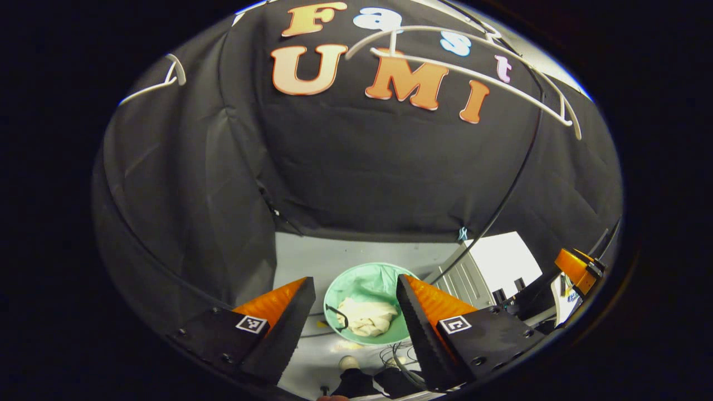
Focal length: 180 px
Camera-to-pale grey floor at pixel column 312, row 257 range?
a: 10675mm
b: 5049mm
c: 1130mm
d: 2388mm
Answer: c
In this picture, how far from the camera is the surface at column 410, row 229?
a: 709mm
b: 418mm
c: 1203mm
d: 246mm
Answer: c
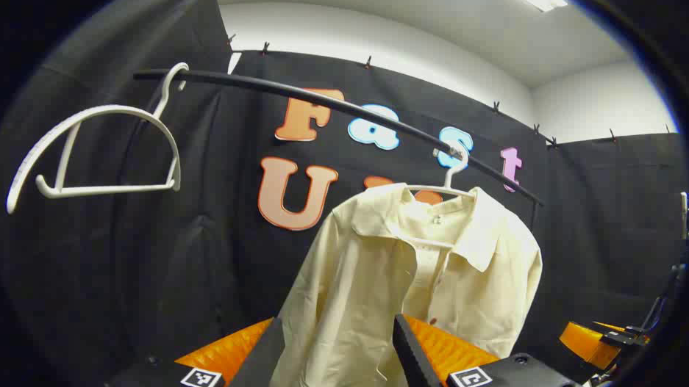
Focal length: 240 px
Camera-to-surface at column 315, row 68 range?
a: 420mm
b: 1009mm
c: 651mm
Answer: b
In this picture, how far from the camera is the surface at column 186, row 258?
a: 357mm
b: 167mm
c: 763mm
Answer: c
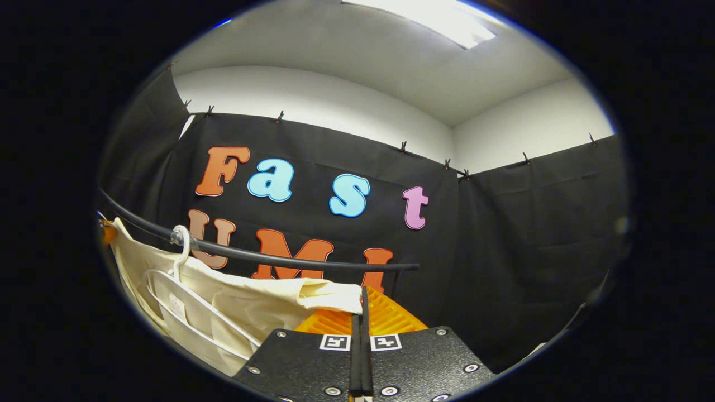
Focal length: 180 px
Camera-to-rail at pixel column 290, row 262 range?
a: 548mm
b: 118mm
c: 255mm
d: 1181mm
Answer: c
In this picture, how far from the camera is the surface at column 379, row 274?
a: 894mm
b: 1438mm
Answer: a
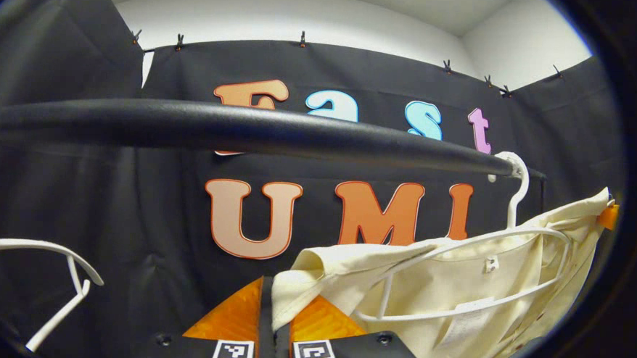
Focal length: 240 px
Camera-to-surface at column 163, row 196 range?
a: 1233mm
b: 2217mm
c: 685mm
d: 3987mm
Answer: c
In this picture, how far from the camera is the surface at column 187, row 169?
a: 365mm
b: 719mm
c: 1417mm
Answer: b
